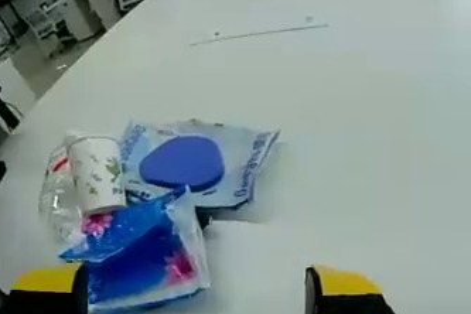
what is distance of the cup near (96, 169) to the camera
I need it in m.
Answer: Roughly 0.310 meters
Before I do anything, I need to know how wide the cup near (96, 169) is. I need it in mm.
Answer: Roughly 55 millimeters
